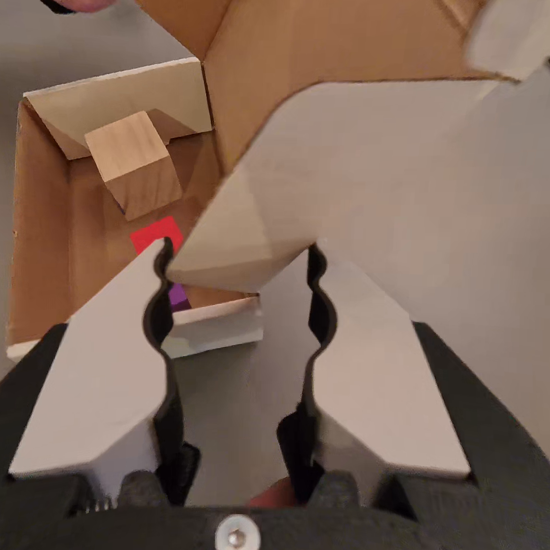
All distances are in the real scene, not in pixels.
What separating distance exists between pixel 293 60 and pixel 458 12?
0.07 metres

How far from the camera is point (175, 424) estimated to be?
2.91 inches

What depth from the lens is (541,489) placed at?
0.06 metres

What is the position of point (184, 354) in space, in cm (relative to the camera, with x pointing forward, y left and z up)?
(19.1, 4.7, -4.1)

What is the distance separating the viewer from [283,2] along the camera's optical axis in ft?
0.46

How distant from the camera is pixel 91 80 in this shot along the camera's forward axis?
0.20 metres

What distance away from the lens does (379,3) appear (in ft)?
0.31

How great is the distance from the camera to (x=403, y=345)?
8.9cm

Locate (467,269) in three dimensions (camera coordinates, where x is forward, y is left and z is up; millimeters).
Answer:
(228, -108, 3)

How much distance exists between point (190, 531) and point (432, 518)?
3.5 cm

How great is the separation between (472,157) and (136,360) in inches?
10.22

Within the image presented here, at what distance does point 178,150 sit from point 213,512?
0.24 m

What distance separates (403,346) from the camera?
3.47 inches

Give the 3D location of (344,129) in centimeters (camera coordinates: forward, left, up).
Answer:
(8.0, -1.4, 3.0)

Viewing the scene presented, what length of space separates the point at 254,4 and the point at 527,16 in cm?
12.8

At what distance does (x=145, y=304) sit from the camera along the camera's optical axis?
0.309 feet

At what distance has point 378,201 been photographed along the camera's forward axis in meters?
0.24
